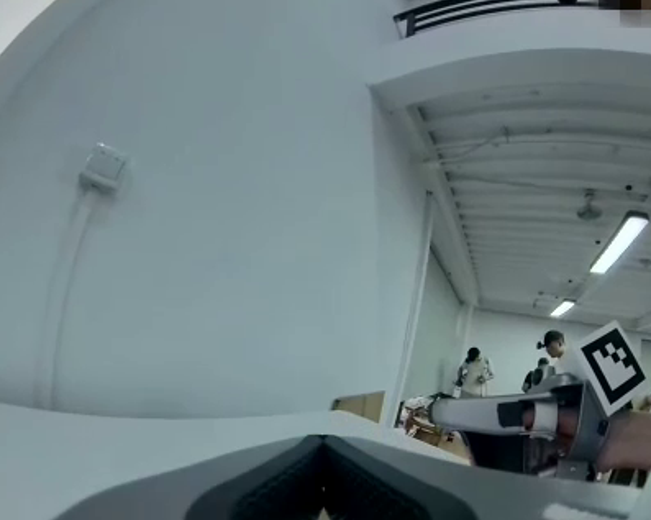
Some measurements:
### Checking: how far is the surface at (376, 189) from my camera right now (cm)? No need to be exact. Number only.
137

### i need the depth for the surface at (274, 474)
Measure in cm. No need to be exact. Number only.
6

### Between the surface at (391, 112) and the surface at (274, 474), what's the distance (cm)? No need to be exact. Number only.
185

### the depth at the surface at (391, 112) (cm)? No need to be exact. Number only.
153

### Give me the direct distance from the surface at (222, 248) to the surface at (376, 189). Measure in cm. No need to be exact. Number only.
97

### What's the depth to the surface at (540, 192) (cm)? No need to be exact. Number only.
192

